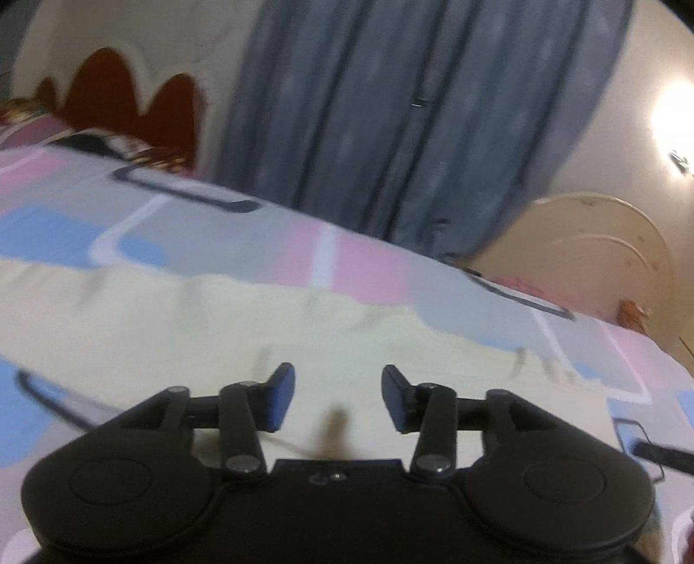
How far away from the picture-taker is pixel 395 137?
1.144 metres

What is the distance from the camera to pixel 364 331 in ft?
0.939

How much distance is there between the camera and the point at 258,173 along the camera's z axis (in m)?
1.186

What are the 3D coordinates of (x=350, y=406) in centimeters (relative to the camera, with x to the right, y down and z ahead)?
(0.8, 7.7, 21.5)

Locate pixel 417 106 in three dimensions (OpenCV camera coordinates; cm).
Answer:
(29.8, -71.1, 105.8)

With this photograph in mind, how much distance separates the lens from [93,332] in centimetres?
18.5

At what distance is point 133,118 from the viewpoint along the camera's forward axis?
1.091 metres

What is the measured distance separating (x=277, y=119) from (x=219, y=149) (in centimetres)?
29.2

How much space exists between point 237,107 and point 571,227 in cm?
156.6

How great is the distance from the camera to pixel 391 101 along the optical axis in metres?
1.066

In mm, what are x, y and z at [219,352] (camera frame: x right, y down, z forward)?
(-86, 42, 220)

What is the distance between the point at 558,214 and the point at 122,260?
61.89 inches

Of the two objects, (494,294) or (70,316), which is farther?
(494,294)

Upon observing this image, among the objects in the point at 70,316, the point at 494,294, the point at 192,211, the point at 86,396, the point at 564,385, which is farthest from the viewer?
the point at 494,294

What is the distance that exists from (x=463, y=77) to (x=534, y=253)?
84.8cm

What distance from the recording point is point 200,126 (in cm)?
113.4

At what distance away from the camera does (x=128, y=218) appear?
12.50 inches

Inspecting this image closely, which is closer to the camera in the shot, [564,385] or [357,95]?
[564,385]

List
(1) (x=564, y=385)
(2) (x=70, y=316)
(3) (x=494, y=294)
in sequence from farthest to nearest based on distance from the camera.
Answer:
(3) (x=494, y=294) → (1) (x=564, y=385) → (2) (x=70, y=316)

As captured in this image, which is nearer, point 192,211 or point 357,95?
point 192,211

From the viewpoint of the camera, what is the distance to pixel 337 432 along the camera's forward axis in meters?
0.195

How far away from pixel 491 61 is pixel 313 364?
1291mm

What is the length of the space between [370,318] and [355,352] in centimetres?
5.4
